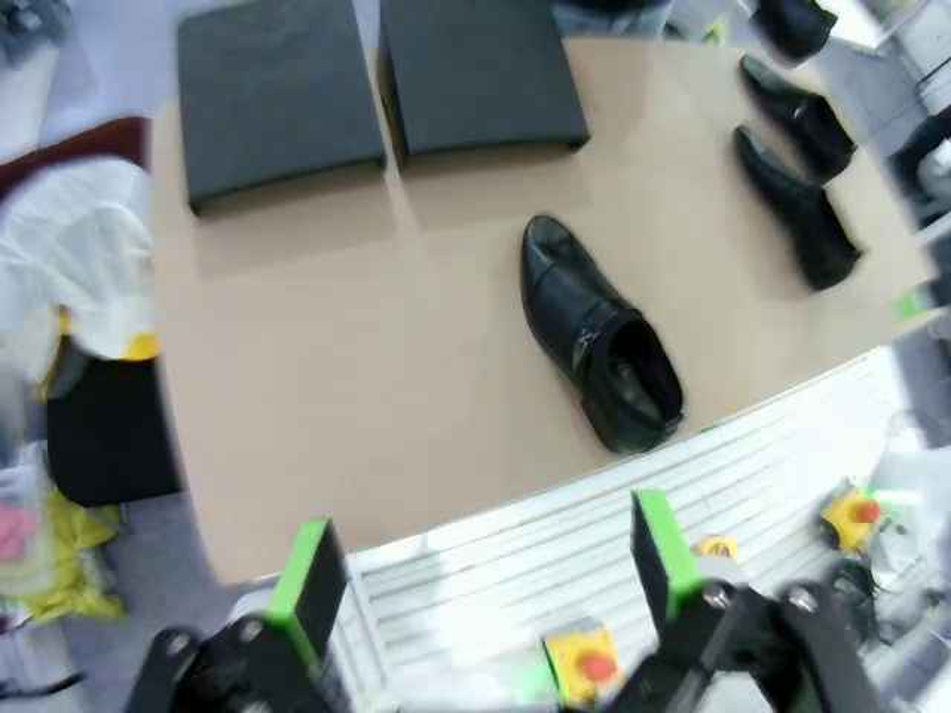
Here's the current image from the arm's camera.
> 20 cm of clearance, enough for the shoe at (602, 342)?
yes
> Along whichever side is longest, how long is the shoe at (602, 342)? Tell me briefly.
That's around 26.4 cm.
